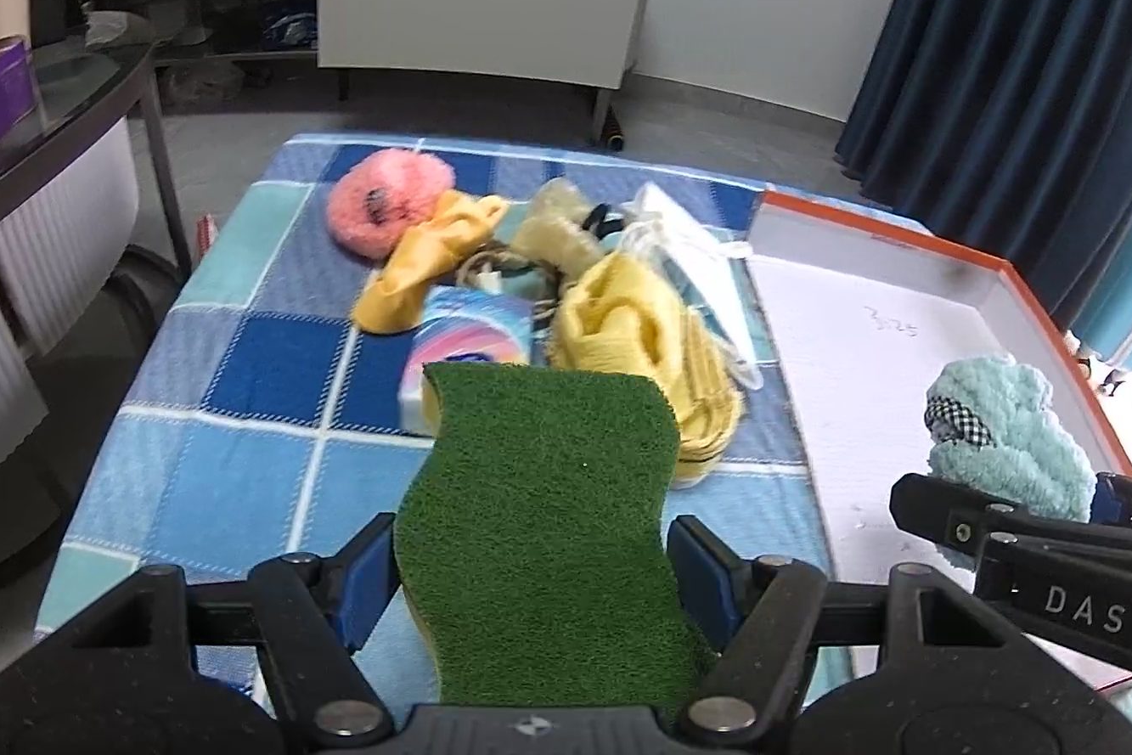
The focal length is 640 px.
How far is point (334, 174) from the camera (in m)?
0.361
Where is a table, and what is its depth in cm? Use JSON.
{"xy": [244, 391], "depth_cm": 23.9}
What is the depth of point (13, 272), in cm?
33.1
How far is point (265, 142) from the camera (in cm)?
104.3
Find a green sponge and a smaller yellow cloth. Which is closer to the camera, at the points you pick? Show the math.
Green sponge: at (541, 526), depth ≈ 13.2 cm
Smaller yellow cloth: at (430, 263), depth ≈ 27.1 cm
Comparison: 13.2 < 27.1
Answer: green sponge
